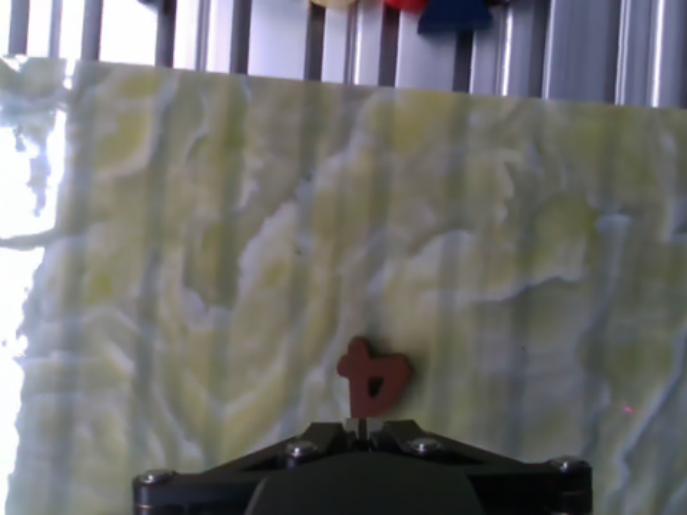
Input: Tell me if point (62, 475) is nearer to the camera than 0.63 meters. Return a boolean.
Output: true
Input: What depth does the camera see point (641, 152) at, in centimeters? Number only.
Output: 33.7
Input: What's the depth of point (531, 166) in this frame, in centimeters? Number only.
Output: 34.1
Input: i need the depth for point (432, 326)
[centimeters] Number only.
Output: 34.5
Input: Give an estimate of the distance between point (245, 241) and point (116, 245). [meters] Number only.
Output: 0.069
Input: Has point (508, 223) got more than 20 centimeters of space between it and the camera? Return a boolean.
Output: true
